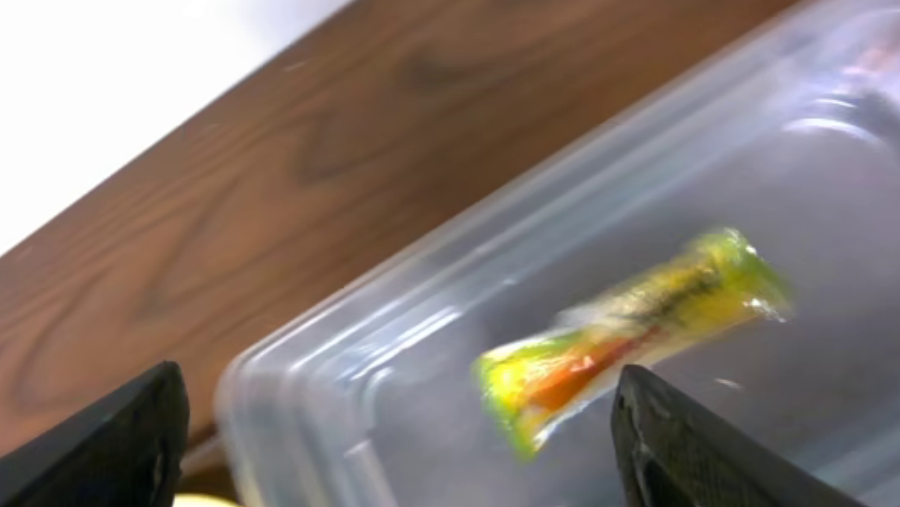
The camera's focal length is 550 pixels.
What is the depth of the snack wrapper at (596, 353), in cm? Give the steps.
Physical span ≈ 14.6 cm
Endpoints: (493, 413), (762, 259)
Span in the image = √((762 - 493)² + (413 - 259)²) = 310 px
Distance = focal length × physical span / span in the image = 550 × 14.6 / 310 = 25.9 cm
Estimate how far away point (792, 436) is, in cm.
23.6
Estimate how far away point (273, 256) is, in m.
0.340
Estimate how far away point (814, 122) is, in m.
0.262
